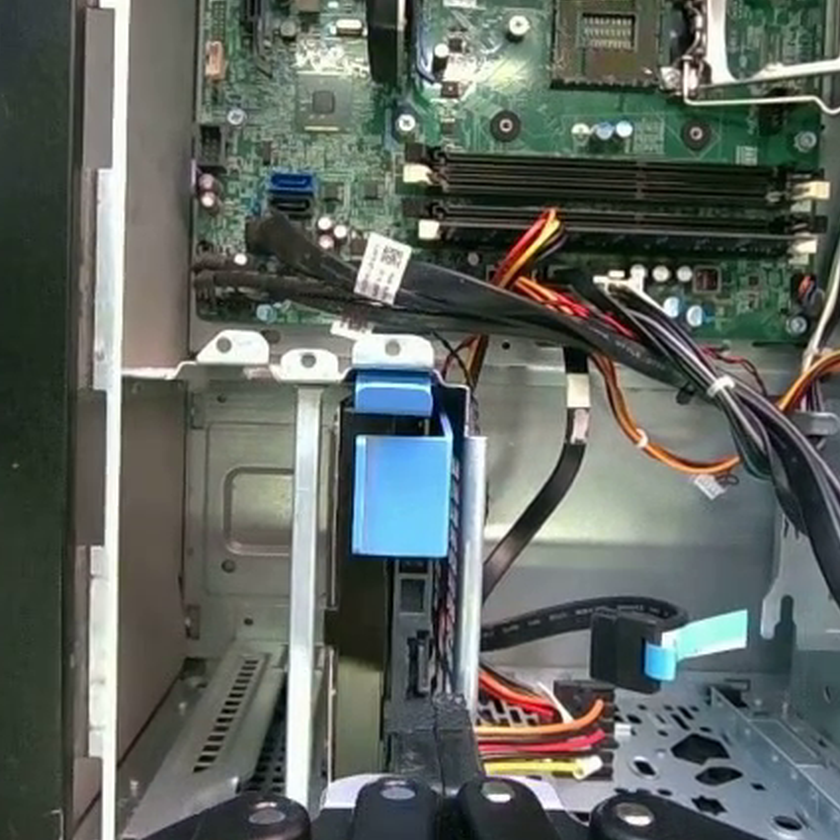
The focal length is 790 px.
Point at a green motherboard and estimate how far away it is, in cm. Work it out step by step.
Position in the image: (538, 32)
Endpoints: (201, 119), (821, 136)
Span in the image = √((821 - 201)² + (136 - 119)²) = 620 px
Physical span ≈ 24.1 cm
Distance = focal length × physical span / span in the image = 790 × 24.1 / 620 = 30.7 cm
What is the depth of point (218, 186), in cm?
30.1
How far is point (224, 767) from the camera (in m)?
0.222
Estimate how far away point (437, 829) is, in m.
0.106
